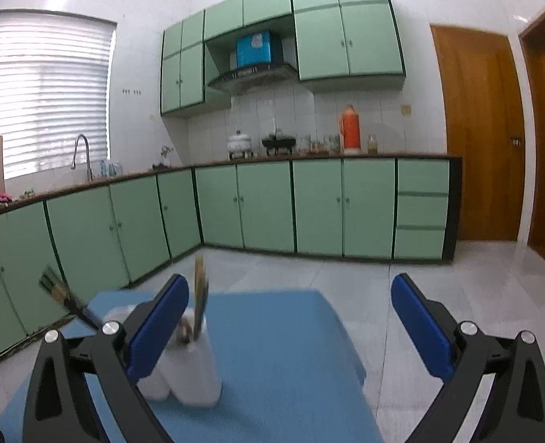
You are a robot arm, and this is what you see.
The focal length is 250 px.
What's the camera depth reading for point (381, 79)? Maybe 1.43 m.
Is point (345, 26) in front of point (173, 158), as seen from the camera? Answer yes or no. yes
Where along the depth axis is point (113, 191), counting from the camera? The camera is 1.38 m from point (113, 191).
What's the range from the camera to point (390, 7)? Roughly 1.11 m.
Could you figure out which of point (188, 89) and point (316, 346) is farther away? Point (188, 89) sits farther back.
Give me the direct distance from point (345, 26) to point (173, 158). About 2.08 m, straight-line.
